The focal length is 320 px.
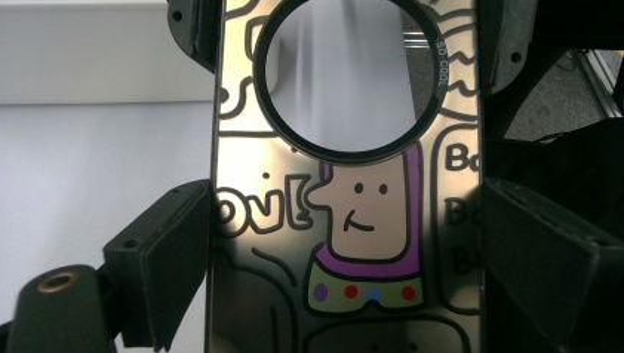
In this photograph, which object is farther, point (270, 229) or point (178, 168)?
point (178, 168)

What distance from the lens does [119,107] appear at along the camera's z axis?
25.9 cm

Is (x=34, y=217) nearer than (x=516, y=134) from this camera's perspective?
Yes

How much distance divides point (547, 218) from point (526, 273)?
13mm

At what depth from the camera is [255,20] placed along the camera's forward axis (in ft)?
0.30

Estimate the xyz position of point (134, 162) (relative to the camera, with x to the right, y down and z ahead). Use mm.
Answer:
(-131, -10, 236)

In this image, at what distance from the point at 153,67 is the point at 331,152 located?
0.617 ft

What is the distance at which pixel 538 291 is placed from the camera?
6.5 centimetres

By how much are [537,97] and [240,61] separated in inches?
45.16

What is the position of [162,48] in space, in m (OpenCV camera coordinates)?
(-0.096, -0.082, 0.204)

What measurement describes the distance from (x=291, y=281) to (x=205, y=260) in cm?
2.3

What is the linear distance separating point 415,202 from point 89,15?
8.16 inches

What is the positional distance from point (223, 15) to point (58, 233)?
20.8cm

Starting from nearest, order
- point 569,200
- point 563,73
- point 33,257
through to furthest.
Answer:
point 33,257
point 569,200
point 563,73

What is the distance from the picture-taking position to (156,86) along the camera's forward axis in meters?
0.24

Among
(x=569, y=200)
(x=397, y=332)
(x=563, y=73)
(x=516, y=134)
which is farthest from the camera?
(x=563, y=73)

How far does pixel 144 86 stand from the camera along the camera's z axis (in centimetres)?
23.8

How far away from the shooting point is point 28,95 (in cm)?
24.7

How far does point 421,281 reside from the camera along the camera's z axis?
0.08 metres

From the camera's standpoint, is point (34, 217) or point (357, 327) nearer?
point (357, 327)

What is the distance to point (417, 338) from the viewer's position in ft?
0.26

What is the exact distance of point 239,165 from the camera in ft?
0.28

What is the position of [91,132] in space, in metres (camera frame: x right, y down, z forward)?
(-0.173, -0.034, 0.249)
